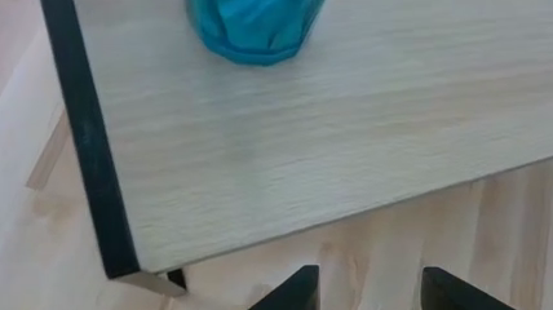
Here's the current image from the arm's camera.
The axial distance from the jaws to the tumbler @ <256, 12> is 0.106 meters.
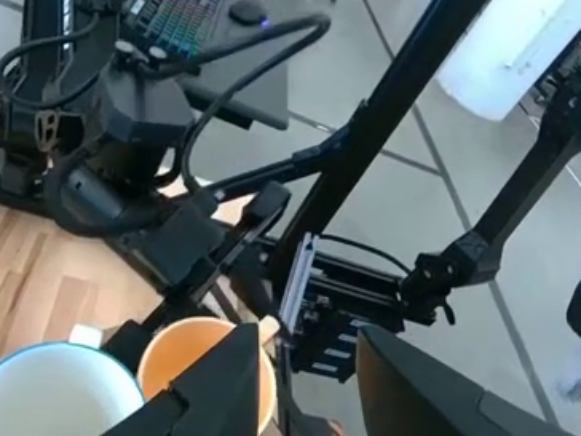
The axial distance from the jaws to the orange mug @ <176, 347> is 0.195 meters.
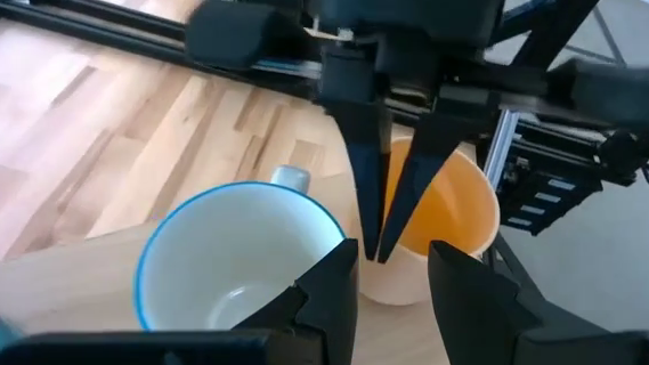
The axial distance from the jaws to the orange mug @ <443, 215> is 0.131 meters.
